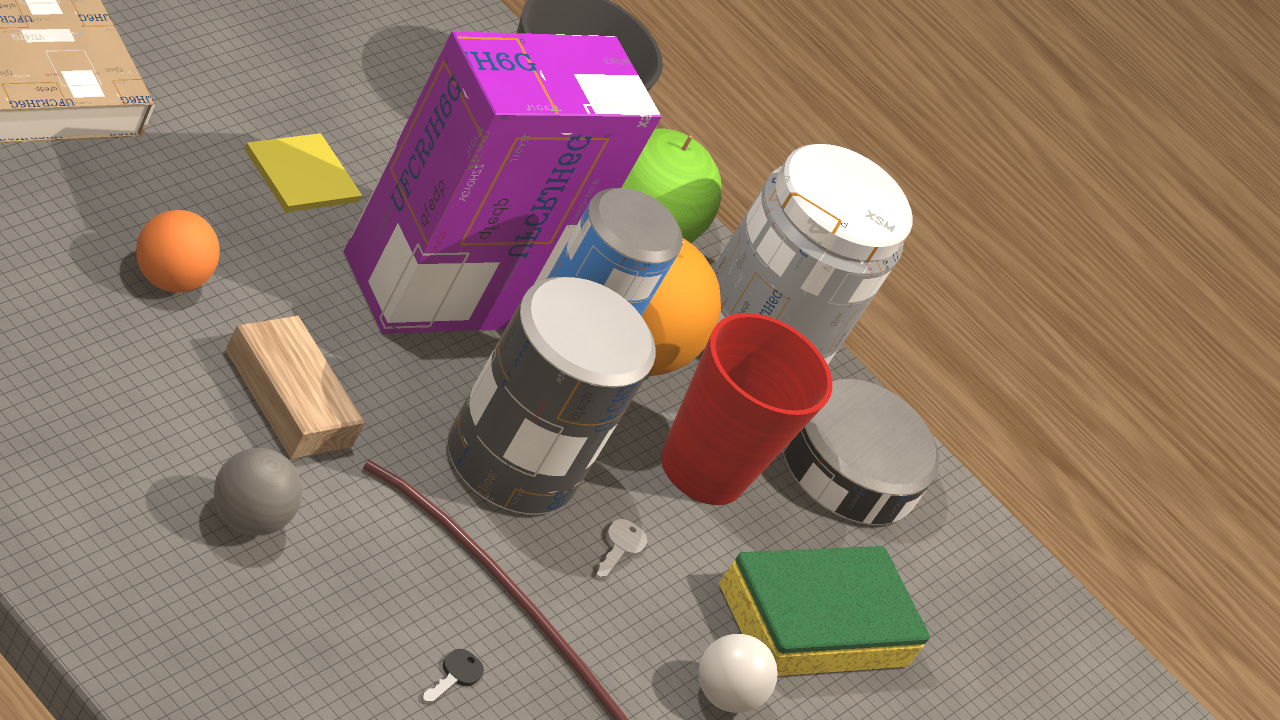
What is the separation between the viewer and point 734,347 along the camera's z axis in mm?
1568

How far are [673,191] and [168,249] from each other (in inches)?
12.37

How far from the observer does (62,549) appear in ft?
4.494

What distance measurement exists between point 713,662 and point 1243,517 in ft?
6.108

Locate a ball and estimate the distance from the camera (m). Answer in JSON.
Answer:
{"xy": [737, 673], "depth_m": 1.450}

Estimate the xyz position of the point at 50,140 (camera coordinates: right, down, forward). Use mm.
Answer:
(-316, -118, 1557)

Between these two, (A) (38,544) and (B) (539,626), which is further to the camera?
(B) (539,626)

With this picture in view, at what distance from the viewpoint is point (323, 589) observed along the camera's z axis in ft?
4.660

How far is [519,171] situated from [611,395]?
0.133 m

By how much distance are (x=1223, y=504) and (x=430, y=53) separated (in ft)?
5.540

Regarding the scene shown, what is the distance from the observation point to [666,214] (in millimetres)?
1511

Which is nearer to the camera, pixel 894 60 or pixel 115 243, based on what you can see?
pixel 115 243

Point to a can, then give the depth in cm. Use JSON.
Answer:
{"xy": [550, 395], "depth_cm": 144.9}

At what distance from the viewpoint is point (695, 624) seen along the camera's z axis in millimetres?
1510

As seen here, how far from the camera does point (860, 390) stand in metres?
1.640

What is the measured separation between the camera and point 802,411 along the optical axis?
1.521 metres

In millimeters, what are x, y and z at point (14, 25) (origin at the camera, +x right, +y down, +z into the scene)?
(-338, -181, 1569)

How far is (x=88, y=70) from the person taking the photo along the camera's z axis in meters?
1.569

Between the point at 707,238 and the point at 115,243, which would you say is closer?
the point at 115,243
